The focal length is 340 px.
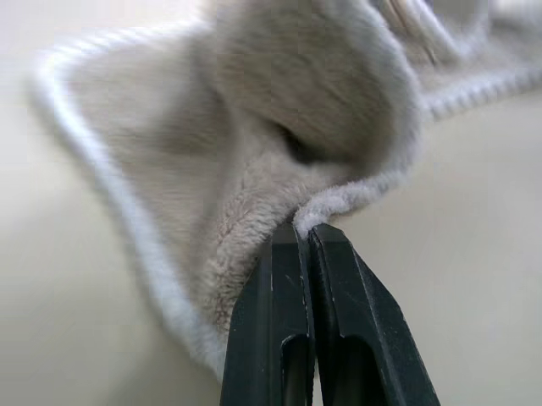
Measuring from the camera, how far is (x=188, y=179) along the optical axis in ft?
0.389

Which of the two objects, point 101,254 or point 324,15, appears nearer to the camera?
point 324,15

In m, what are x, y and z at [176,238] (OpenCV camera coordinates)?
(-0.029, 0.011, 0.103)

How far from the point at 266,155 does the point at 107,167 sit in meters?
0.064

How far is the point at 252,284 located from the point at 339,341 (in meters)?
0.020

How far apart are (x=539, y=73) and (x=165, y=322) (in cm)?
24.2

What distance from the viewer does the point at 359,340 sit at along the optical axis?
57 mm

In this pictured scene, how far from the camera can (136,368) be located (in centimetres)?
8.6

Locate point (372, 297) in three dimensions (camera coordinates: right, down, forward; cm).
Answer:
(2.0, 1.8, 6.5)

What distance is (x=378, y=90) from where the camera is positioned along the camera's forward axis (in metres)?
0.087

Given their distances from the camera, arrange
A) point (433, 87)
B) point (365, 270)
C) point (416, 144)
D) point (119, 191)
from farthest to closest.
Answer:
point (433, 87) > point (119, 191) > point (416, 144) > point (365, 270)

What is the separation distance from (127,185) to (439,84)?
166 mm

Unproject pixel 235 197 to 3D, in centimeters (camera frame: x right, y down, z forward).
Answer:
(-1.1, -0.2, 10.1)

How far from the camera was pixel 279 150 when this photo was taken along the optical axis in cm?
11.1

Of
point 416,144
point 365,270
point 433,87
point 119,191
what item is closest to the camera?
point 365,270

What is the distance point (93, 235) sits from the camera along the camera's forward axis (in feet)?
0.360

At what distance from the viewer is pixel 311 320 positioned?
0.199 feet

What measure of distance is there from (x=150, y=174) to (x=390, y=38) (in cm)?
9.1

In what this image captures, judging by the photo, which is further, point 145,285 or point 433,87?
point 433,87

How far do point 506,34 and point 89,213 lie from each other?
0.268 metres

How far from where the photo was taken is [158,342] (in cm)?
8.8

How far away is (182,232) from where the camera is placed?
104 mm
